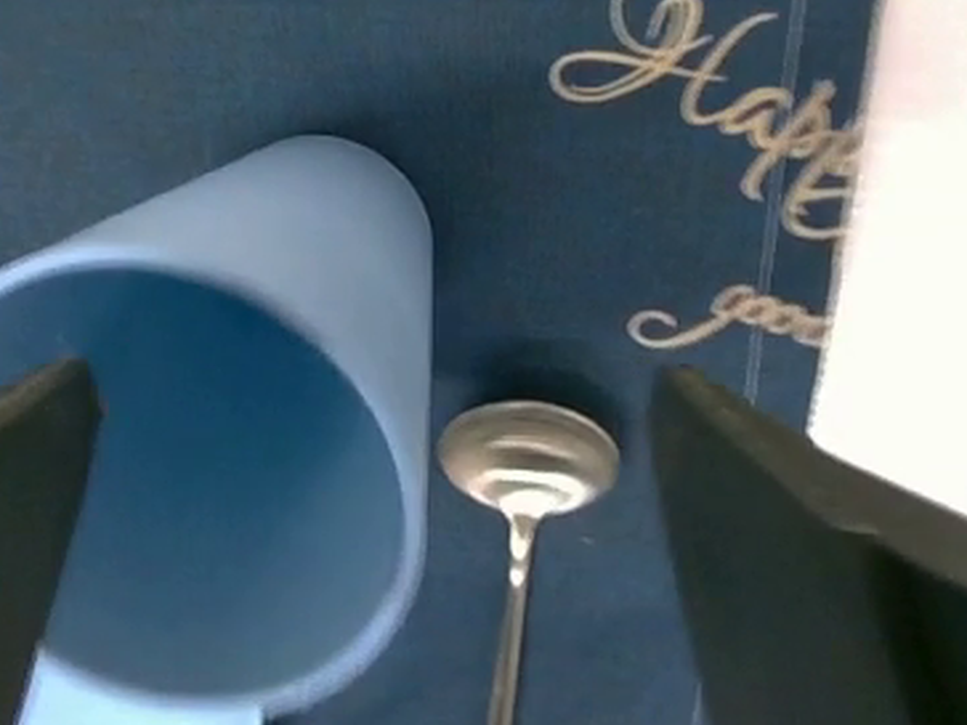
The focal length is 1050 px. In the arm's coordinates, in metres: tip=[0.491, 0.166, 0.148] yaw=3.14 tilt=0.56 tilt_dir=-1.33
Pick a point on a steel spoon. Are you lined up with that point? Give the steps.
Steel spoon: pixel (529, 458)
Where the gripper would land: (387, 340)
Error right in the image ≈ 0.020 m
Error up in the image ≈ -0.077 m
Image right, in the arm's axes = (cos(yaw), sin(yaw)) = (cos(3.14), sin(3.14)) = (-1.000, 0.002)
Image up, in the arm's axes = (-sin(yaw), cos(yaw)) = (-0.002, -1.000)
Move = error right × image right + error up × image up = 0.020 × (-1.000, 0.002) + (-0.077) × (-0.002, -1.000) = (-0.020, 0.077) m
Target = tip + move = (0.491, 0.166) + (-0.020, 0.077) = (0.471, 0.243) m
Length of the move = √((-0.020)² + 0.077²) = 0.080 m
Lined up (within 0.02 m)? 0.080 ≥ 0.02, so no
